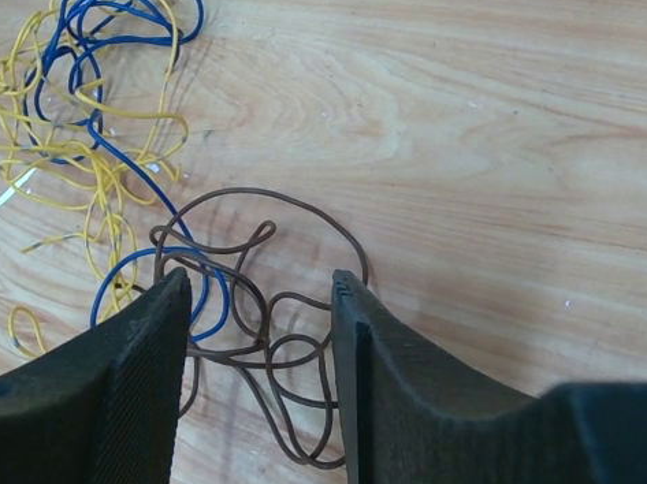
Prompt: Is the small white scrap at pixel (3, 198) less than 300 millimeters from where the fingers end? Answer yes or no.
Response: yes

